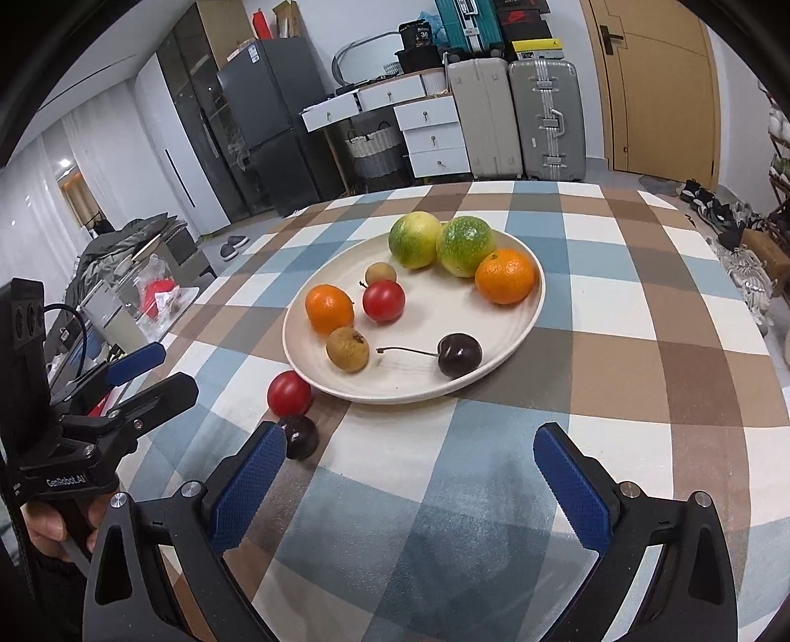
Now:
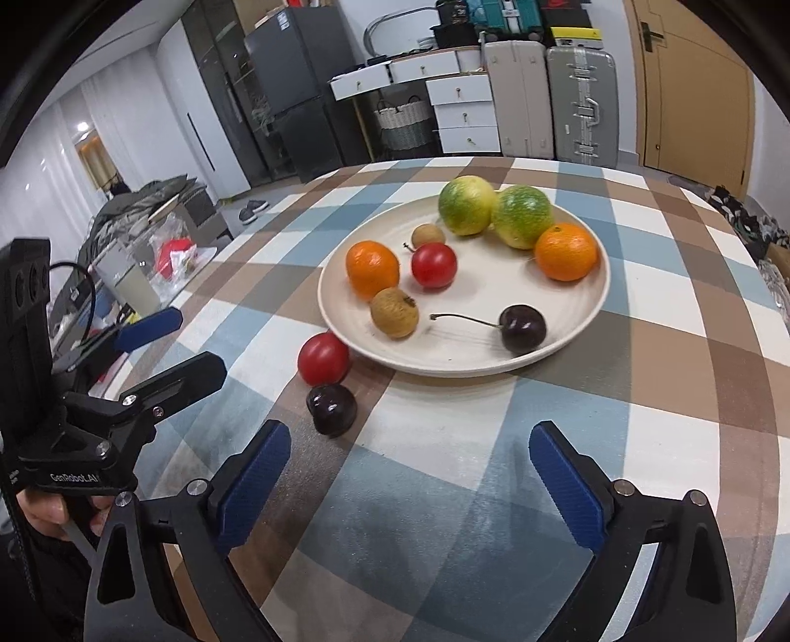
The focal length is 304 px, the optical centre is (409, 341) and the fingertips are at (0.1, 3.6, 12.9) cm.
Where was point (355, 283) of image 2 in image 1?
[314, 324]
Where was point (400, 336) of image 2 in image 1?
[353, 370]
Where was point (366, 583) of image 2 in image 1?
[333, 587]
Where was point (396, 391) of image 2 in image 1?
[352, 418]
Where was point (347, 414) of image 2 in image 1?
[309, 441]
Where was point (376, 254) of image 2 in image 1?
[330, 297]
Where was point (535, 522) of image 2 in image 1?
[474, 527]
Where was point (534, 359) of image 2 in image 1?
[469, 381]
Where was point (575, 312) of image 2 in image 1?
[513, 333]
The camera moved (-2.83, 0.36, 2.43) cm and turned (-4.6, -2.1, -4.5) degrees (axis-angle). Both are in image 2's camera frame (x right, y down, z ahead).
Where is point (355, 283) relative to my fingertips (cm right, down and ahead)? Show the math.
Match in image 1: (314, 324)
Lens distortion: too large to triangulate
Depth ≈ 22.2 cm
Right of the camera = (x - centre x) * depth / focal length = (355 - 409) * 22.2 / 304 = -3.9 cm
Down from the camera = (y - centre y) * depth / focal length = (283 - 341) * 22.2 / 304 = -4.2 cm
Offset = (right, down, depth) - fingertips = (-3.9, -4.2, 22.2) - (0.1, 3.6, 12.9) = (-4.0, -7.8, 9.3) cm
Would closing now pinch that exact spot? no
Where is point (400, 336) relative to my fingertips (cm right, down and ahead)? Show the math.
Match in image 1: (353, 370)
Lens distortion: small
Without the rotation = (353, 370) rotated by (4.6, 2.1, 4.5) degrees = (364, 341)
Parallax in x = 364 - 400 = -36 px
Pixels from centre = 364 - 409 = -45 px
Depth = (focal length * move right - pixels from centre * move ahead) / parallax = (304 * (-2.83) - (-45) * 2.43) / (-36) = (-860.32 - (-109.35)) / (-36) = -750.97 / (-36) = 20.9 cm
Right of the camera = (x - centre x) * depth / focal length = (400 - 409) * 20.9 / 304 = -0.6 cm
Down from the camera = (y - centre y) * depth / focal length = (336 - 341) * 20.9 / 304 = -0.3 cm
Offset = (right, down, depth) - fingertips = (-0.6, -0.3, 20.9) - (0.1, 3.6, 12.9) = (-0.7, -3.9, 8.0) cm
Would closing now pinch that exact spot? no
